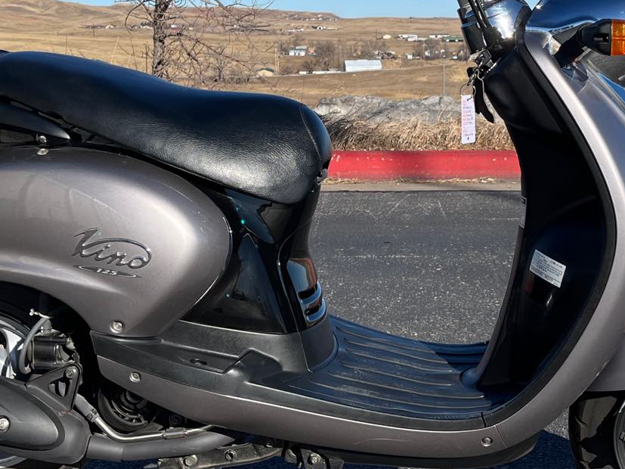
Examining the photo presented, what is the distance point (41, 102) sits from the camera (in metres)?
2.65

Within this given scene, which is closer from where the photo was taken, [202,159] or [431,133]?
[202,159]

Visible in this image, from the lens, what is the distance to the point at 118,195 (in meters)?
2.57

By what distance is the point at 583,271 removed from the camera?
8.64 ft

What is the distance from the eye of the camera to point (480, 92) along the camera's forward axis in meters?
2.80

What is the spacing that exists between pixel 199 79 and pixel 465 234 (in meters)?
4.71

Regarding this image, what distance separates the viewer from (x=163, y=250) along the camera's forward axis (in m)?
2.57

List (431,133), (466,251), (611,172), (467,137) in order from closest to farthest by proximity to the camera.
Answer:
1. (611,172)
2. (466,251)
3. (467,137)
4. (431,133)

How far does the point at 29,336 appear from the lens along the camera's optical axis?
269cm

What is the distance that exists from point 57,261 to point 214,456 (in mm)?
621

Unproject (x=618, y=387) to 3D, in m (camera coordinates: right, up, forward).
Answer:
(0.75, -0.37, 2.56)

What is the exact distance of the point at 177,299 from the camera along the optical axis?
2.61 metres

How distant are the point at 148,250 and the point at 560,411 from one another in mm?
1076

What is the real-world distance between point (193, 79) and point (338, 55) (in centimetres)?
2587

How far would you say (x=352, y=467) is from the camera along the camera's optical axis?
3361 mm

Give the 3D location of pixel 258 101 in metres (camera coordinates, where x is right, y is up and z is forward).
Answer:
(-0.14, 0.34, 2.68)

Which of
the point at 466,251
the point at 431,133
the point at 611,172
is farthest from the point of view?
the point at 431,133

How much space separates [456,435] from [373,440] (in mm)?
203

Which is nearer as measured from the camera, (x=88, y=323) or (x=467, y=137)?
(x=88, y=323)

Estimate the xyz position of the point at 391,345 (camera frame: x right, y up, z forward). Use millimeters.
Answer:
(238, -325, 3146)

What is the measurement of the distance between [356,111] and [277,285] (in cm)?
990

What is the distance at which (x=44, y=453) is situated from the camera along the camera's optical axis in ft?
8.52

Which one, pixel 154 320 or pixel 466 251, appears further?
pixel 466 251
